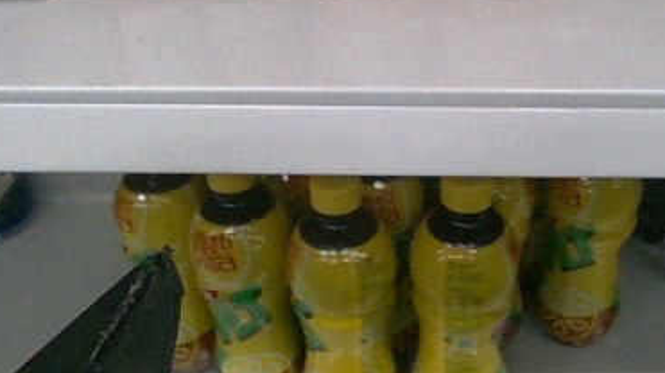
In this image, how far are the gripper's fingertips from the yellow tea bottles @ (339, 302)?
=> 335 mm
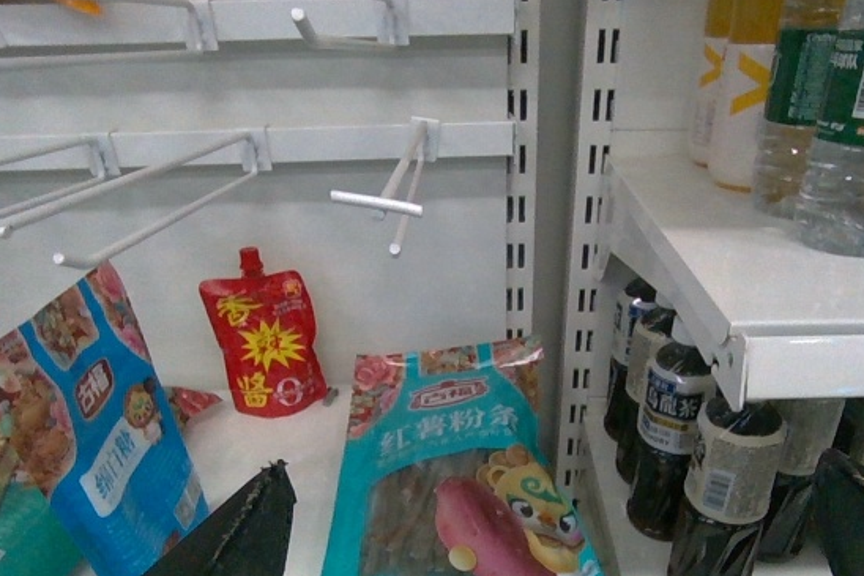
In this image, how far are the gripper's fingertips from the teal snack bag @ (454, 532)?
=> 361 mm
